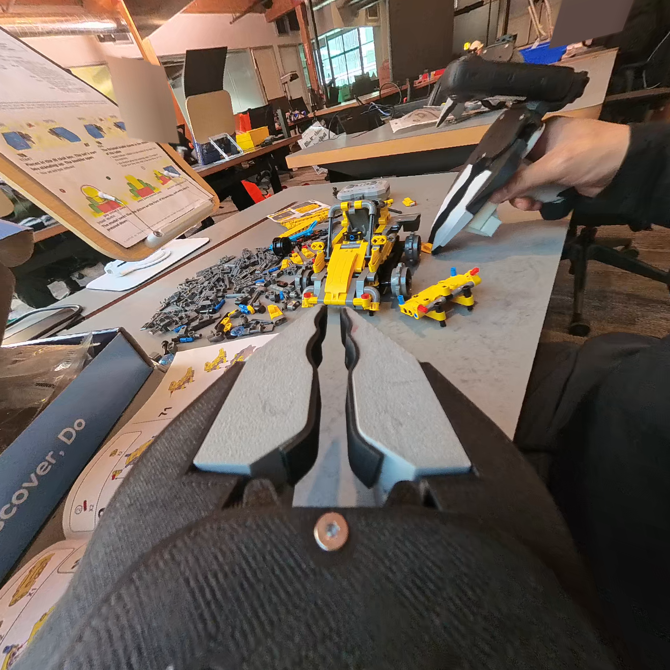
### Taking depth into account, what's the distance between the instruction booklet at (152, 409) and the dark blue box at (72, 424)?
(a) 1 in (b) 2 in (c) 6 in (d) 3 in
(b)

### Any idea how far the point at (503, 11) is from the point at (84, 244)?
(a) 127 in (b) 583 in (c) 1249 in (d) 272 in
(d)

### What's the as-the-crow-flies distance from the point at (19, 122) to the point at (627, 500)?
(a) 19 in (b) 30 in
(b)

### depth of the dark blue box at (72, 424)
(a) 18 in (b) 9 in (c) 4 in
(b)

